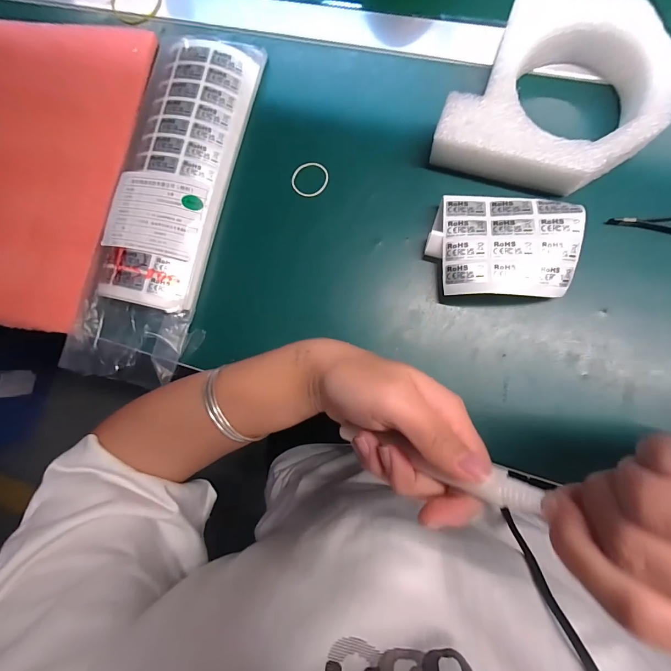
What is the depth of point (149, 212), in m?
0.31
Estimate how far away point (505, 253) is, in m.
0.26
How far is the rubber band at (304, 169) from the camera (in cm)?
31.9
